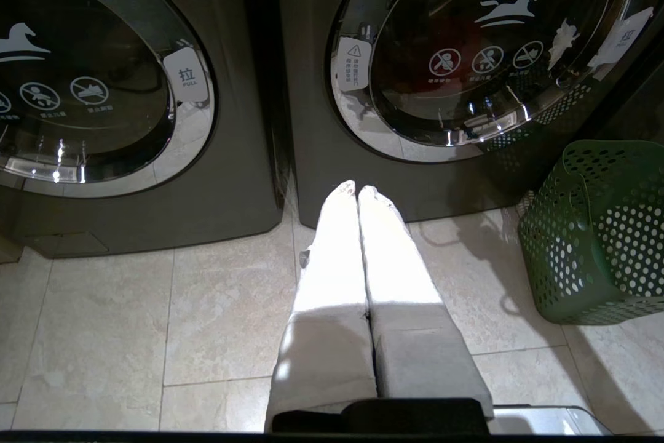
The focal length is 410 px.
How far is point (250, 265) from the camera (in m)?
1.107
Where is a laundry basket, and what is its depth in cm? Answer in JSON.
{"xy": [616, 239], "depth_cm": 103.5}
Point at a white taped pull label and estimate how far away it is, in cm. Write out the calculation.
Pixel: (181, 62)
Opposite edges: (170, 83), (203, 71)
Apparent size = √((203 - 170)² + (83 - 71)²) = 35 px
True size ≈ 5.7 cm
Distance from the camera = focal length × true size / apparent size = 410 × 5.7 / 35 = 66.8 cm
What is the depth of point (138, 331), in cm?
102.4
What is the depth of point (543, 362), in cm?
96.0
